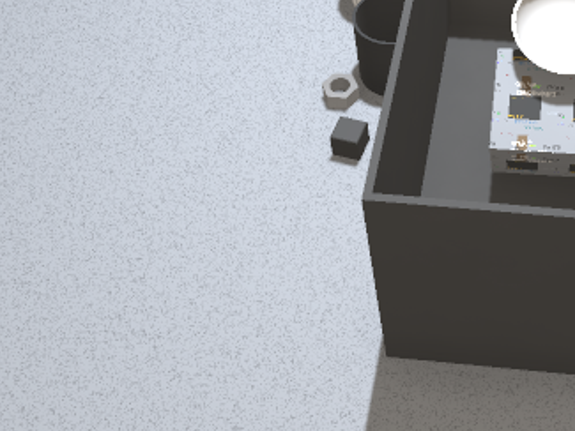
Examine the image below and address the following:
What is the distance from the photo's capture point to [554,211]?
0.583 meters

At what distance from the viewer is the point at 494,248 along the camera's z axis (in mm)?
625

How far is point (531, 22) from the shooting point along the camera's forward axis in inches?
32.66

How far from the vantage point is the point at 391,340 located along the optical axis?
76.2cm

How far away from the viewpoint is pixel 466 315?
0.706m

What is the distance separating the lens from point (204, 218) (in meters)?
0.900

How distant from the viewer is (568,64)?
0.813 metres
